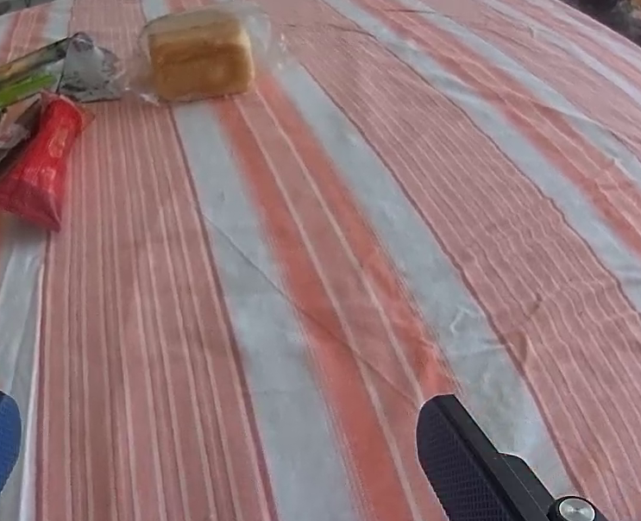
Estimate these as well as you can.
Where in the image do you see the loaf, and how far from the camera (in centimeters)?
[199, 55], 33.0 cm
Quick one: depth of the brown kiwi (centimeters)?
I'd need a view that shows the brown kiwi, and this one doesn't.
